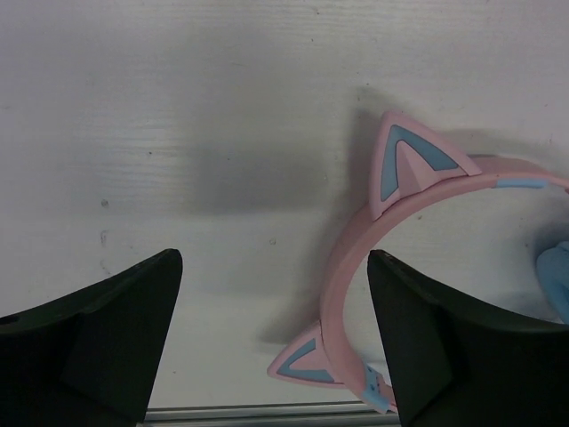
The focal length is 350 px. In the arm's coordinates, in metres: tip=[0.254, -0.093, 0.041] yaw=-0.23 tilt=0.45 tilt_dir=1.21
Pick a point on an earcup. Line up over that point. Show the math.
Earcup: at (552, 264)
Spot straight below the gripper: (270, 211)
Offset right in the image ≈ 0.161 m
Offset up in the image ≈ -0.031 m
Image right, in the arm's axes = (cos(yaw), sin(yaw)) = (cos(-0.23), sin(-0.23)) = (0.974, -0.228)
Image up, in the arm's axes = (-sin(yaw), cos(yaw)) = (0.228, 0.974)
Move = offset right × image right + offset up × image up = 0.161 × (0.974, -0.228) + (-0.031) × (0.228, 0.974) = (0.150, -0.067) m
Goal = tip + move = (0.254, -0.093) + (0.150, -0.067) = (0.404, -0.160) m
Length of the move = √(0.150² + (-0.067)²) = 0.164 m
Lined up to begin with (within 0.02 m)? 0.164 ≥ 0.02, so no
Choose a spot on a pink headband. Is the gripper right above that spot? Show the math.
Pink headband: at (420, 171)
Spot straight below the gripper: (270, 211)
Offset right in the image ≈ 0.068 m
Offset up in the image ≈ 0.029 m
Image right, in the arm's axes = (cos(yaw), sin(yaw)) = (cos(-0.23), sin(-0.23)) = (0.974, -0.228)
Image up, in the arm's axes = (-sin(yaw), cos(yaw)) = (0.228, 0.974)
Move = offset right × image right + offset up × image up = 0.068 × (0.974, -0.228) + 0.029 × (0.228, 0.974) = (0.073, 0.013) m
Goal = tip + move = (0.254, -0.093) + (0.073, 0.013) = (0.327, -0.080) m
Length of the move = √(0.073² + 0.013²) = 0.074 m
Lined up (within 0.02 m)? 0.074 ≥ 0.02, so no
